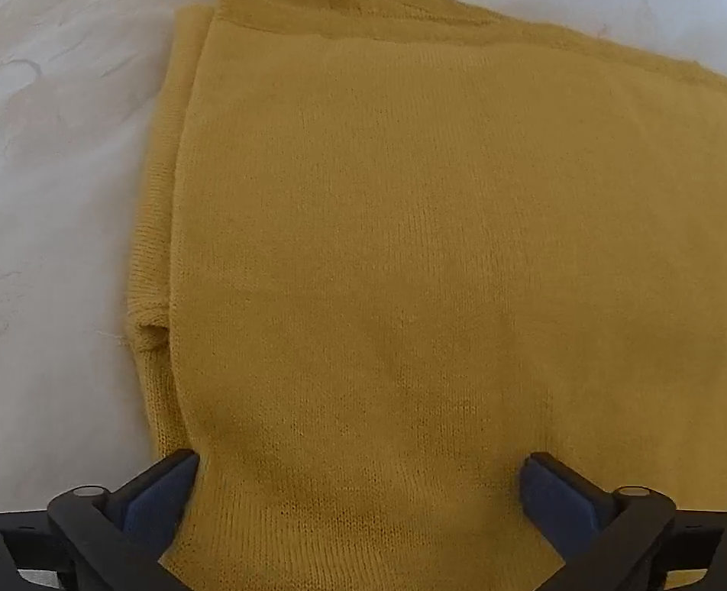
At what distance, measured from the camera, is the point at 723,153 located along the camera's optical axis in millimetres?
205

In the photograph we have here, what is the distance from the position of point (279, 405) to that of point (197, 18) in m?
0.17

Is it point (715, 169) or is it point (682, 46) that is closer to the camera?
point (715, 169)

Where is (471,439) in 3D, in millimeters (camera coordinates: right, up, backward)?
(29, -39, -148)

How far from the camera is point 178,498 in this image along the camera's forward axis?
0.399 ft

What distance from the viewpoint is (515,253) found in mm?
174

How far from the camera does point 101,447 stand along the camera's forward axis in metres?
0.14

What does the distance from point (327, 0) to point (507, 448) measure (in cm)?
19.8

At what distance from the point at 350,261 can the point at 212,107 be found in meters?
0.08

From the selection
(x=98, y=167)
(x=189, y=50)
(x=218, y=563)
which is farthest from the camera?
(x=189, y=50)

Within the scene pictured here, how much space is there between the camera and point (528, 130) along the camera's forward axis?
0.20 m

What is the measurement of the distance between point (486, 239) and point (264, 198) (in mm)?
71

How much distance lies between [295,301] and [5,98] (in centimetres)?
16.7

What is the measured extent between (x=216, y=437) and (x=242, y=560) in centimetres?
3.2

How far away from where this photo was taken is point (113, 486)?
0.14 m

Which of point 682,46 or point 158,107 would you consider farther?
point 682,46

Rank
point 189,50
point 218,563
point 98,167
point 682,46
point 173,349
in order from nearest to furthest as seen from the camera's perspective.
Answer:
point 218,563, point 173,349, point 98,167, point 189,50, point 682,46

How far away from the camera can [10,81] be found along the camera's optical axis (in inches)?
8.11

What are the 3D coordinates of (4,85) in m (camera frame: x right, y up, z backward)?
(-0.160, 0.097, -0.205)

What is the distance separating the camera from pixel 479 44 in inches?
8.74

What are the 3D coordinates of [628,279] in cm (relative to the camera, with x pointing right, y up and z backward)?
(8.8, 0.6, -17.4)

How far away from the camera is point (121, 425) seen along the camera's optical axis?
14.3 cm
